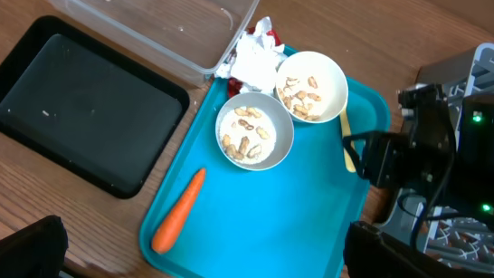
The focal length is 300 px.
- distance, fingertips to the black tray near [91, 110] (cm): 41.5
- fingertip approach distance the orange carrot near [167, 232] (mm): 239
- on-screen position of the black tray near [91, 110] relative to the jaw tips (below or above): above
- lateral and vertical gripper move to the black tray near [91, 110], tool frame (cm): left by 18.1 and down by 10.6
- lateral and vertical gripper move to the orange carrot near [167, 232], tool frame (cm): left by 5.4 and down by 24.4
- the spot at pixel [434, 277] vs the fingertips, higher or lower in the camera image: lower
